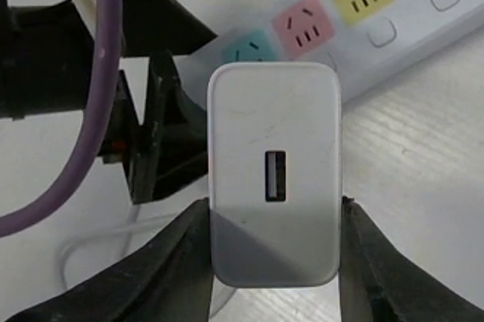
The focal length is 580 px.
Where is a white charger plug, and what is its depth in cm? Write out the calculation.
Pixel: (274, 112)
Edge pixels: (274, 63), (274, 286)
Size in pixels = 286 - 63 = 223 px
True size: about 5.3 cm
Distance from the camera = focal length * true size / size in pixels = 580 * 5.3 / 223 = 13.8 cm
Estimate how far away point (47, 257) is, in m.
0.460
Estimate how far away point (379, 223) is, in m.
0.361
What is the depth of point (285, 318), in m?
0.377
